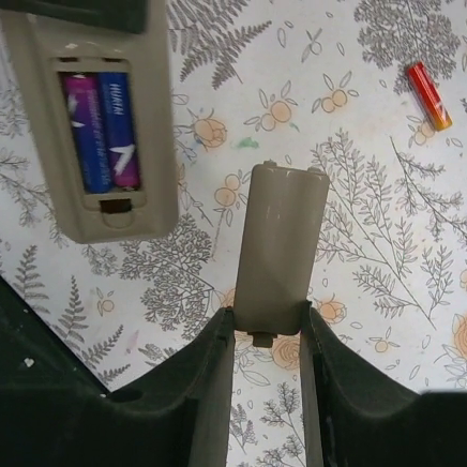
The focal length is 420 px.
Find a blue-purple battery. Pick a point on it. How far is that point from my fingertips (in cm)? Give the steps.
Where the fingertips would meet: pixel (268, 316), depth ≈ 14.9 cm
Blue-purple battery: pixel (114, 83), depth ≈ 13.5 cm
Ahead = object depth - fingertip depth = 13.5 - 14.9 = -1.4 cm
Right of the fingertips ≈ -5.0 cm
Down from the fingertips ≈ -7.7 cm
Total distance = √(ahead² + right² + down²) = √((-1.4)² + (-5.0)² + (-7.7)²) = 9.3 cm
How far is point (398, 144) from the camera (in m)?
0.27
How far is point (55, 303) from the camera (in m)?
0.26
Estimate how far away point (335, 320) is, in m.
0.29
